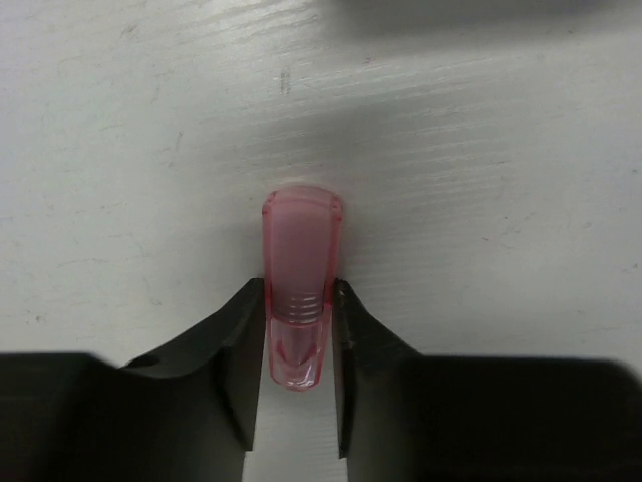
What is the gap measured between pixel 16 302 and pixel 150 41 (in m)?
0.125

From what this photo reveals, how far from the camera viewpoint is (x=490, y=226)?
0.136 metres

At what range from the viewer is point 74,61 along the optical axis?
0.404 ft

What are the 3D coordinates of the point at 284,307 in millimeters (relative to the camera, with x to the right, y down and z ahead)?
(-11, 23, 144)

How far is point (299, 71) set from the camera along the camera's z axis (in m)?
0.120

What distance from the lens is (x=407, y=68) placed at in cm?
11.7

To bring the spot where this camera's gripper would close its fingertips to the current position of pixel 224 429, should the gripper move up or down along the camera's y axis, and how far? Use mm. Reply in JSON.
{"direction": "down", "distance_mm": 23}

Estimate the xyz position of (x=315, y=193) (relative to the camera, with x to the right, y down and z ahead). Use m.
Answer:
(0.001, -0.017, 0.133)

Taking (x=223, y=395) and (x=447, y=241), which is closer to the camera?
(x=223, y=395)

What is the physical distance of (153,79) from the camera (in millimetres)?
124

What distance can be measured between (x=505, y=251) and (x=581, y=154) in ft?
0.128

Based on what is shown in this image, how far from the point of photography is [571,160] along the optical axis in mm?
125

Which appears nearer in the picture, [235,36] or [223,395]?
[223,395]

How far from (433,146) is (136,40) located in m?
0.098

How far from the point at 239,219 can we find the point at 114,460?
0.102 meters

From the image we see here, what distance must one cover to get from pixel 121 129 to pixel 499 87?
12.1 centimetres

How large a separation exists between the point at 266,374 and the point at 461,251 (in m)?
0.097

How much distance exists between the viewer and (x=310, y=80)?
0.121m

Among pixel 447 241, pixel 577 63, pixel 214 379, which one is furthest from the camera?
pixel 447 241

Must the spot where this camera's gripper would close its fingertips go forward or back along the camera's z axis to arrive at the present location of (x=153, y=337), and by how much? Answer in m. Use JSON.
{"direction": "forward", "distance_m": 0.018}

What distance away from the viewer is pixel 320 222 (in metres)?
0.132

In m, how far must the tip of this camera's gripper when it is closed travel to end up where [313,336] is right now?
0.020

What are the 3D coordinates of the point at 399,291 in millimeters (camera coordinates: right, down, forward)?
(33, 18, 150)

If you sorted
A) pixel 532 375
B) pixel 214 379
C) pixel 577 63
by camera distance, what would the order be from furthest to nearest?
pixel 577 63 > pixel 214 379 > pixel 532 375

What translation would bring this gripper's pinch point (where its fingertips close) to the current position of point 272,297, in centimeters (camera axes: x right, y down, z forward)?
(-1.0, 0.3, -0.4)

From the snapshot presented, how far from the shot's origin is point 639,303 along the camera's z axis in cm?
14.5
